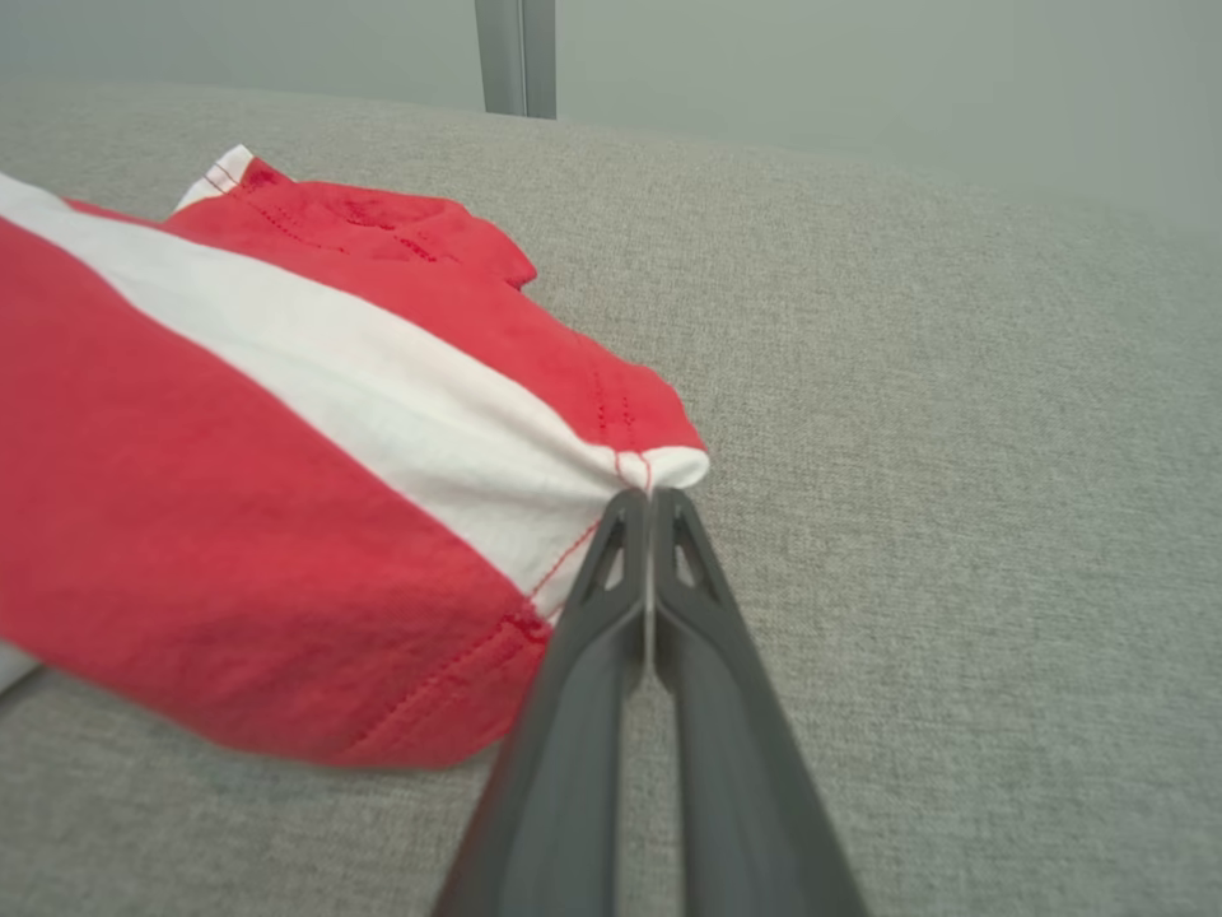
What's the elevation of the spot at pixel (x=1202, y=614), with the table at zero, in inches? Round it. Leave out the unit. 0
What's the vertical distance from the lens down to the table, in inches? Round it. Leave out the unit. 5
